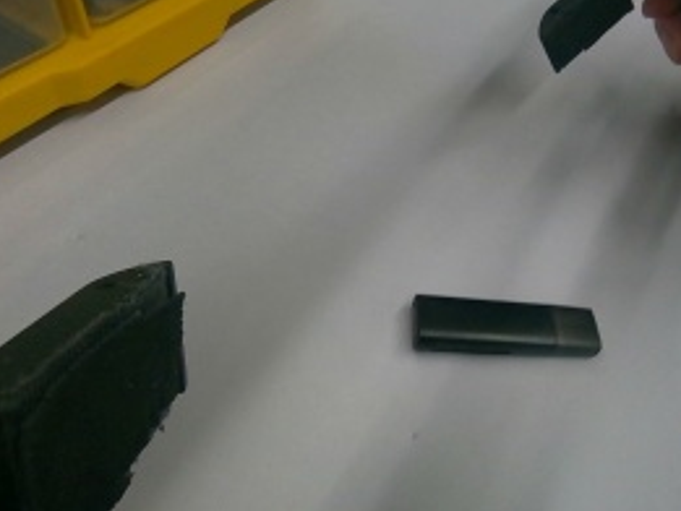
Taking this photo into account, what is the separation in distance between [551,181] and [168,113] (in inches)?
6.36

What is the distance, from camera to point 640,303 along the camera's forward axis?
0.645 feet

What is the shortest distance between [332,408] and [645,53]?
0.877 feet

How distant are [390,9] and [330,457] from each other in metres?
0.24

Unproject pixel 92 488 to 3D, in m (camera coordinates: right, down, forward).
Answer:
(-0.029, 0.027, 0.070)

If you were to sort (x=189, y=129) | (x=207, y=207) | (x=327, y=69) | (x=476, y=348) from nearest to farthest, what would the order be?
(x=476, y=348) < (x=207, y=207) < (x=189, y=129) < (x=327, y=69)

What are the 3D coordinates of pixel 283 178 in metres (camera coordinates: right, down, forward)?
(-0.021, -0.030, 0.222)

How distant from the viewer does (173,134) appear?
0.764 ft

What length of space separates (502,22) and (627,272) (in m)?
0.17

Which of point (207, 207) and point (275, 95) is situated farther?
point (275, 95)

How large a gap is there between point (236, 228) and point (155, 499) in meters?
0.09

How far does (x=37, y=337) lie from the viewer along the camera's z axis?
0.07 m

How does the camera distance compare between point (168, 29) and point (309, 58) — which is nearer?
point (168, 29)

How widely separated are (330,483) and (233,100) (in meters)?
0.16

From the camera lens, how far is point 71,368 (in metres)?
0.07

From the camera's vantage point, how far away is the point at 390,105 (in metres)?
0.25

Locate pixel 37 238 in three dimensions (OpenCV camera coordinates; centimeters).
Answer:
(-9.9, -0.6, 19.9)

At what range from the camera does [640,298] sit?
0.650ft

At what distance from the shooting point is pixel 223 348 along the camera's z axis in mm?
179

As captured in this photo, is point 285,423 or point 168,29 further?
point 168,29

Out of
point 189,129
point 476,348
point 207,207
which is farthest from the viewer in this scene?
point 189,129

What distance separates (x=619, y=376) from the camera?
0.586 ft

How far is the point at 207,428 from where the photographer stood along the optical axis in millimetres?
164
